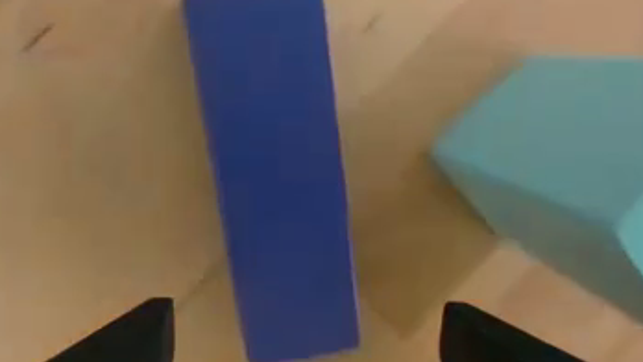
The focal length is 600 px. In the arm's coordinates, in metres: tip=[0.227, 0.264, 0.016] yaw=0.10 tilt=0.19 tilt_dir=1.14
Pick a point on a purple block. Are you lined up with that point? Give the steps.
Purple block: pixel (272, 165)
Where the gripper would land: (293, 295)
Offset right in the picture ~ -0.005 m
Offset up in the picture ~ 0.028 m
Picture right, in the arm's axes = (cos(yaw), sin(yaw)) = (cos(0.10), sin(0.10)) = (0.995, 0.100)
Picture up, in the arm's axes = (-sin(yaw), cos(yaw)) = (-0.100, 0.995)
Move = offset right * picture right + offset up * picture up = -0.005 * (0.995, 0.100) + 0.028 * (-0.100, 0.995) = (-0.008, 0.027) m
New position = tip + move = (0.227, 0.264) + (-0.008, 0.027) = (0.219, 0.291) m
Length of the move = sqrt((-0.008)**2 + 0.027**2) = 0.028 m
Lined up (within 0.02 m)? 0.028 >= 0.02, so no
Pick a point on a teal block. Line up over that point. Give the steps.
Teal block: pixel (636, 202)
Where the gripper would land: (293, 295)
Offset right in the picture ~ 0.041 m
Offset up in the picture ~ 0.026 m
Picture right, in the arm's axes = (cos(yaw), sin(yaw)) = (cos(0.10), sin(0.10)) = (0.995, 0.100)
Picture up, in the arm's axes = (-sin(yaw), cos(yaw)) = (-0.100, 0.995)
Move = offset right * picture right + offset up * picture up = 0.041 * (0.995, 0.100) + 0.026 * (-0.100, 0.995) = (0.038, 0.030) m
New position = tip + move = (0.227, 0.264) + (0.038, 0.030) = (0.265, 0.294) m
Length of the move = sqrt(0.038**2 + 0.030**2) = 0.048 m
Lined up already (within 0.02 m)? 0.048 >= 0.02, so no
